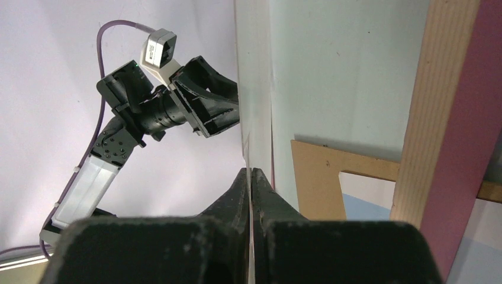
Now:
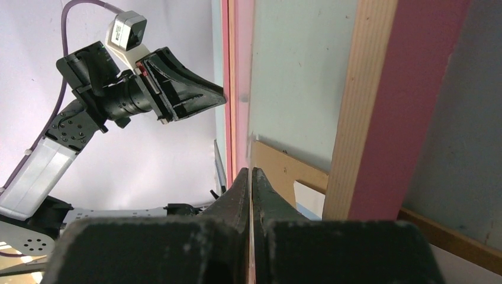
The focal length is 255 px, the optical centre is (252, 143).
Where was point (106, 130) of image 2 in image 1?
[144, 145]
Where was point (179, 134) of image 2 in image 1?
[210, 142]
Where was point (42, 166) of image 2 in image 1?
[89, 182]
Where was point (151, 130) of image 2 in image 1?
[186, 141]
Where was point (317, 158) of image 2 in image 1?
[365, 147]
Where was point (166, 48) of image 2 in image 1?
[200, 56]
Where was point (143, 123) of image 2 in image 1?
[178, 136]
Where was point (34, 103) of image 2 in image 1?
[80, 123]
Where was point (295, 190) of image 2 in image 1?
[341, 180]
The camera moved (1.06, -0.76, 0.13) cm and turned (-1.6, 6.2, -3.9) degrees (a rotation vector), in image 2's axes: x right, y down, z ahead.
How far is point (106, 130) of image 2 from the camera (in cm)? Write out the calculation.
Same point in image 1: (144, 145)
Lens distortion: small
Without the rotation = (144, 145) rotated by (1.6, -6.2, 3.9) degrees = (110, 129)
Disparity in x = 110 − 106 = 4 px, too small to triangulate
Estimated depth ≈ 41.6 cm
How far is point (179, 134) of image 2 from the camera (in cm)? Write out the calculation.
Same point in image 1: (210, 142)
Lens distortion: small
Without the rotation = (210, 142) rotated by (1.6, -6.2, 3.9) degrees = (181, 131)
Disparity in y = 131 − 134 = -3 px, too small to triangulate
Estimated depth ≈ 80.3 cm
